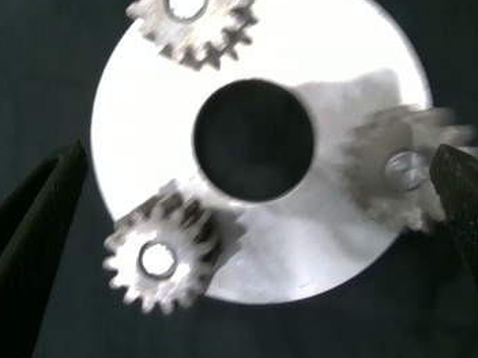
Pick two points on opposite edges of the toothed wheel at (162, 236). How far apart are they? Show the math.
True size: about 4.0 cm
Edges: (158, 303), (165, 196)
Size in pixels = sqrt((165 - 158)^2 + (303 - 196)^2) = 107 px
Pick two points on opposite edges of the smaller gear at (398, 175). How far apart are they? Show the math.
True size: about 4.5 cm
Edges: (372, 220), (439, 108)
Size in pixels = sqrt((439 - 372)^2 + (220 - 108)^2) = 131 px
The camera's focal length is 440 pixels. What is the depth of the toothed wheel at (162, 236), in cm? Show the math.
Depth = focal length * true size / size in pixels = 440 * 4.0 / 107 = 16.4 cm
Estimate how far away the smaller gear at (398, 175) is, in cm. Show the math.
Depth = focal length * true size / size in pixels = 440 * 4.5 / 131 = 15.1 cm
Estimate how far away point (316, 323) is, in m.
0.194
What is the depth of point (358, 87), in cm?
17.1
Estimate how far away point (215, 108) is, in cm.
18.5
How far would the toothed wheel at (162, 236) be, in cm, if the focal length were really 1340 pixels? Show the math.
Depth = focal length * true size / size in pixels = 1340 * 4.0 / 107 = 50.1 cm
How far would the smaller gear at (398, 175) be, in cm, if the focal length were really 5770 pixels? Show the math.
Depth = focal length * true size / size in pixels = 5770 * 4.5 / 131 = 198.2 cm
